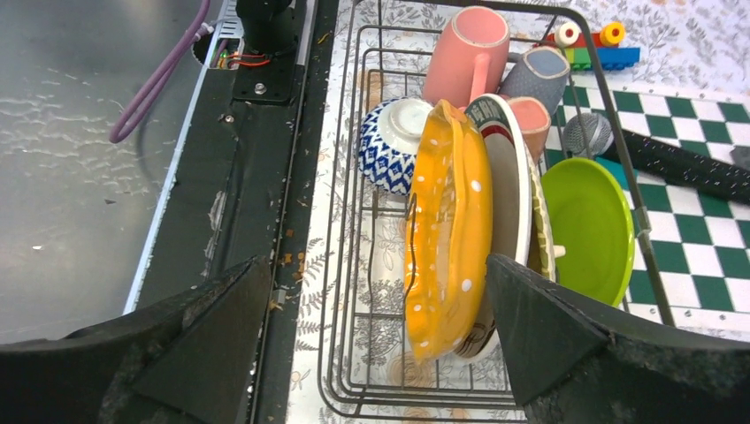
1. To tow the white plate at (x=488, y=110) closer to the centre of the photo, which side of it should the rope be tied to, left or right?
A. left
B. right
A
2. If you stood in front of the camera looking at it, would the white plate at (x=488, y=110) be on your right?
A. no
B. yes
A
